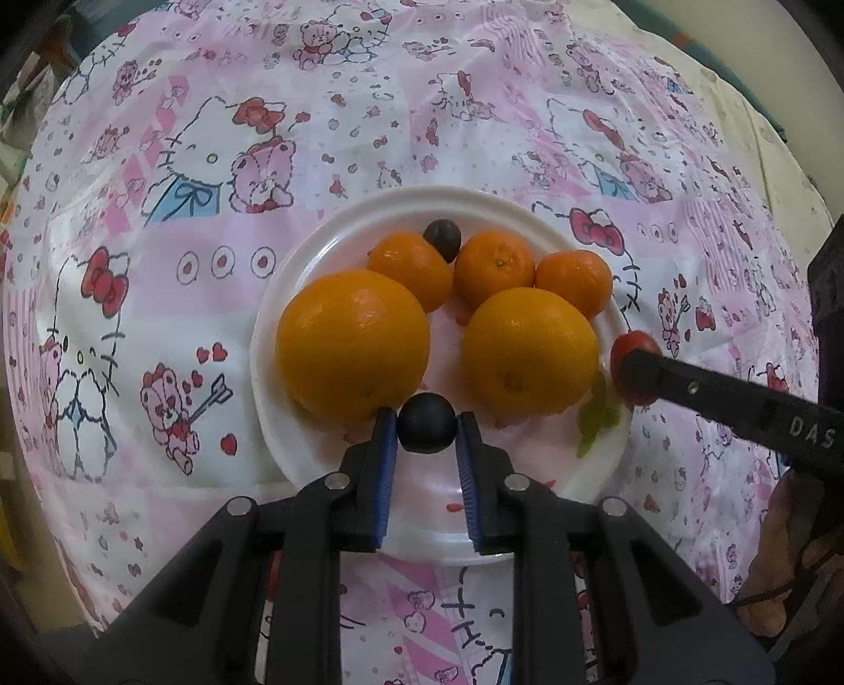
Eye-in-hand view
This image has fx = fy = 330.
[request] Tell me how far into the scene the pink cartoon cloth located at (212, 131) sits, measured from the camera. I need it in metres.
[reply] 0.163
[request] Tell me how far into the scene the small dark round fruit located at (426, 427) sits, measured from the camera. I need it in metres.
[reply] 0.110
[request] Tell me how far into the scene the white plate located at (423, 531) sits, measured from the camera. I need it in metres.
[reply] 0.121
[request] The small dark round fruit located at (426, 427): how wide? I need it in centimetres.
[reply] 2.1
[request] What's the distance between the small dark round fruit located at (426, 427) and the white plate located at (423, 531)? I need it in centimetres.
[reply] 5.2
